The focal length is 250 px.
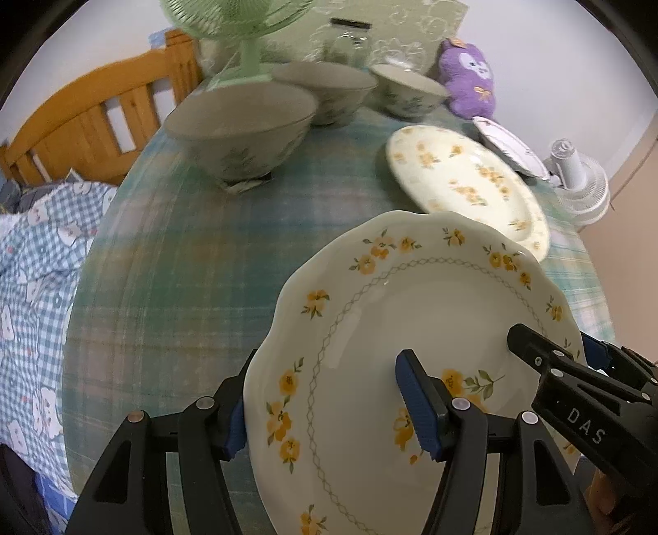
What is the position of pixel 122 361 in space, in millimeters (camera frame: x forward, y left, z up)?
(126, 146, -52)

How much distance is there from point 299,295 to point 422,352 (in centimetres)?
7.3

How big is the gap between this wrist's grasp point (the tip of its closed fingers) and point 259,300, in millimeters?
63

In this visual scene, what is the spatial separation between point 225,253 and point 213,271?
0.056 feet

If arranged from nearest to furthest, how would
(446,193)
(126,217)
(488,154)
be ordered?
(126,217) → (446,193) → (488,154)

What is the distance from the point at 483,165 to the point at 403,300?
259 mm

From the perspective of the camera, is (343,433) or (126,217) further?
(126,217)

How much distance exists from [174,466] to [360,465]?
115 millimetres

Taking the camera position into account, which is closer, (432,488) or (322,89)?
(432,488)

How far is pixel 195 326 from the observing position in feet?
0.486

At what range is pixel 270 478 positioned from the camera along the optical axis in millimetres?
70

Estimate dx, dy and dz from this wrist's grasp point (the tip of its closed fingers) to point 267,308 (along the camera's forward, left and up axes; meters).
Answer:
(0.031, 0.042, 0.021)

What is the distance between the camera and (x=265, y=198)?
203 millimetres

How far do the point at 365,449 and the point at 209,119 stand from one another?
0.269m

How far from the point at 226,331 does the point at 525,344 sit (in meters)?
0.186

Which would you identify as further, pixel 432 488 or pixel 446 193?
pixel 446 193

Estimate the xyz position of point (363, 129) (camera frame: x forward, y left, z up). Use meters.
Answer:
(0.280, -0.041, 0.204)

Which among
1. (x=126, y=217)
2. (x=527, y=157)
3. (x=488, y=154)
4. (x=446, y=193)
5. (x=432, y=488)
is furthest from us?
(x=527, y=157)

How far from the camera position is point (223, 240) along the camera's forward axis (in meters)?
0.179

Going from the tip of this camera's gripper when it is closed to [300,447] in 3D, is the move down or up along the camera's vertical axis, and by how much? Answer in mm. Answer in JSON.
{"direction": "down", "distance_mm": 32}

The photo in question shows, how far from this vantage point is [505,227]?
0.225m

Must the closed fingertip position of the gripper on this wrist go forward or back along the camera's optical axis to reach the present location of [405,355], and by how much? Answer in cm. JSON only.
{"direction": "back", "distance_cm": 2.3}

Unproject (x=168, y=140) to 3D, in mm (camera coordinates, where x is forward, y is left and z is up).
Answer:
(231, 207, 185)

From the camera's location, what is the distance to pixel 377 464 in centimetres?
9.9

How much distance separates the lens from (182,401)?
126 millimetres

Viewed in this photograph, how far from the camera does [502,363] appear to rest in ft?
0.419

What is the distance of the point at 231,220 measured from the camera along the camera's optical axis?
18.8 cm
